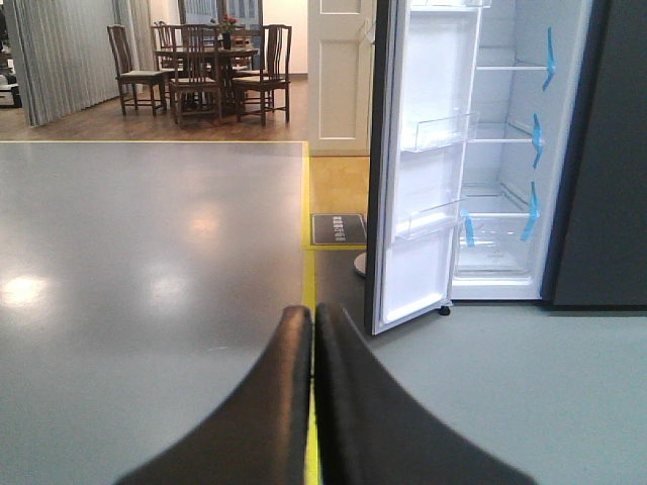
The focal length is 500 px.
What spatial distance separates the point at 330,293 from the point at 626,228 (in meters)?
1.07

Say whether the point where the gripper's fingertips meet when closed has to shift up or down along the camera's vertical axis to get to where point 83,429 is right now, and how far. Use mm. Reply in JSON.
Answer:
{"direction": "down", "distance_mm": 527}

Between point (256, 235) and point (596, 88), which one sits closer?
point (596, 88)

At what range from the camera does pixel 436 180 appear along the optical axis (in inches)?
62.44

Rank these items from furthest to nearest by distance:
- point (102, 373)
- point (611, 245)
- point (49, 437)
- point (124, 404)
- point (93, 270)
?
1. point (93, 270)
2. point (611, 245)
3. point (102, 373)
4. point (124, 404)
5. point (49, 437)

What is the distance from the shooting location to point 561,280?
1.79 m

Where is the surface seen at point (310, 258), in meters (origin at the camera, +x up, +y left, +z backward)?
(-0.174, 0.003, -2.306)

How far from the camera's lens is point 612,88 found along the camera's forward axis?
1564mm

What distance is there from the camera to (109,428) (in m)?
1.34

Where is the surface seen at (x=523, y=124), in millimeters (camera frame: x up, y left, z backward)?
(374, -824, -1956)

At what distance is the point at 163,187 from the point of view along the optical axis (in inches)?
132.20

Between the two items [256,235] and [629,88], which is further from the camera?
[256,235]

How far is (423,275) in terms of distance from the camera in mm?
1699

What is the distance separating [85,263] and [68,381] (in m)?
0.87

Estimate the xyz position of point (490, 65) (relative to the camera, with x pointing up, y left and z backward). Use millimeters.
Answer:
(638, -734, -2058)

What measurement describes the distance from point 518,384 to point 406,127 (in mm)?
827

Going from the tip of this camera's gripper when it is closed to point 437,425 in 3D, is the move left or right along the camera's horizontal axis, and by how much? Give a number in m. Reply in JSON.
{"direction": "right", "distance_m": 0.017}

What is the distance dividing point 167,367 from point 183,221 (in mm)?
1302

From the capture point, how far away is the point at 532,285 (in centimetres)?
189.2

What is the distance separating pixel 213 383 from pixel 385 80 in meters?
1.01

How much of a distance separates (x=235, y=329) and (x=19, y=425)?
680 mm

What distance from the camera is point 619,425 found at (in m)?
1.33

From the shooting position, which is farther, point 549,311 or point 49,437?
point 549,311

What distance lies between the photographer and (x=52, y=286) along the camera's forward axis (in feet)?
6.82

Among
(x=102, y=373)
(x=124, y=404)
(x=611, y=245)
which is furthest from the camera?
(x=611, y=245)

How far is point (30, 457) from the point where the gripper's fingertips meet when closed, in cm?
144.7

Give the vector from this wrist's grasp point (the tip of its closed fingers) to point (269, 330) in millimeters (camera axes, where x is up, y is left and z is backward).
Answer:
(-357, 148, -1632)
